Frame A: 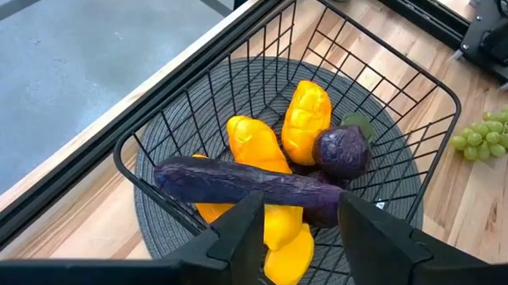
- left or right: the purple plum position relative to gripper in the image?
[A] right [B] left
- A
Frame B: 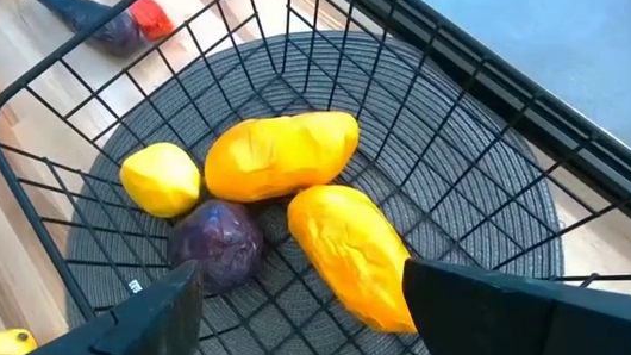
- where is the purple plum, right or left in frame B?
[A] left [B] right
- A
